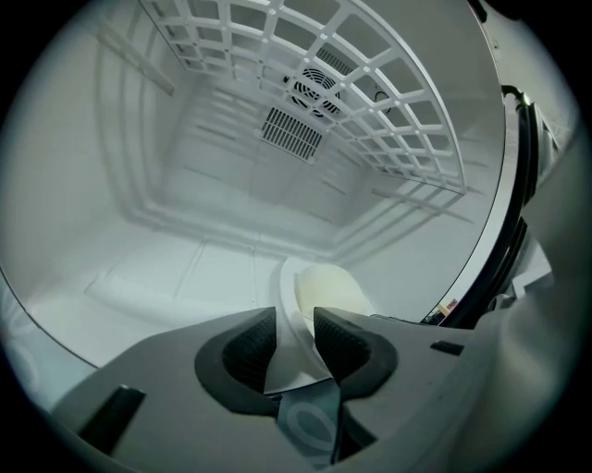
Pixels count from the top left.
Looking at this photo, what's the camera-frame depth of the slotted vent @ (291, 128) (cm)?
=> Close to 17.6cm.
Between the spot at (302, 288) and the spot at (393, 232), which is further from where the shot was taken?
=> The spot at (393, 232).
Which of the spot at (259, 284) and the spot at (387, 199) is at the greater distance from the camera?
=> The spot at (387, 199) is deeper.
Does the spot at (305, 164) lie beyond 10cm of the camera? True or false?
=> True
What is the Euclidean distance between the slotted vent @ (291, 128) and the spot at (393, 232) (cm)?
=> Estimated: 21.7cm.
